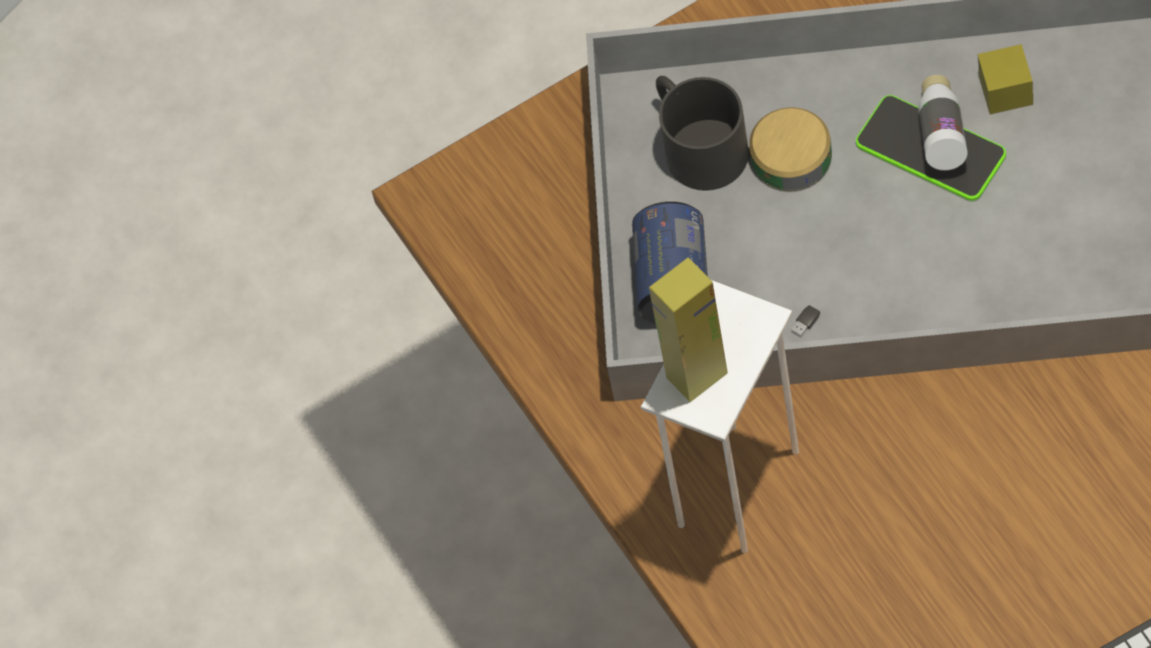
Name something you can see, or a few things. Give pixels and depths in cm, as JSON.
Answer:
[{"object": "cube", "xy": [1005, 79], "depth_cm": 461.1}, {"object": "mug", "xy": [702, 131], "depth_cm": 467.1}]

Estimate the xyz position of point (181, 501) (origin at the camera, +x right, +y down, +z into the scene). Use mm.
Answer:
(-468, 210, 5267)

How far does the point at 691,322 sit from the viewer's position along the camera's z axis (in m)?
4.094

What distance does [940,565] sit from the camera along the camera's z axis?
440.7cm

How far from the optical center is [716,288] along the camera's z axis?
4.268 metres

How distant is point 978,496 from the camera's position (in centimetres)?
443.9

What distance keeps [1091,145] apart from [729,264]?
39.7cm

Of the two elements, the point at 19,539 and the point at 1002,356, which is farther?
the point at 19,539

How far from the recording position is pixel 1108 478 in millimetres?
4433

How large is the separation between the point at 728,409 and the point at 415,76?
4.640 feet

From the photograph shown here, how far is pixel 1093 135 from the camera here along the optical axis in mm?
4622

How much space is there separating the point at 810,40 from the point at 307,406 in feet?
3.059

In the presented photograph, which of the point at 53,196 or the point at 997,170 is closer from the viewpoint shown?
the point at 997,170

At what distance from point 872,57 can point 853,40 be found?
0.027 metres

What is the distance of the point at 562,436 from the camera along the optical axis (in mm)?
4523

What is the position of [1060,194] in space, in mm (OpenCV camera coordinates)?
(502, -134, 4592)

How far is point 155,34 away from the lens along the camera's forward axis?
559.1cm
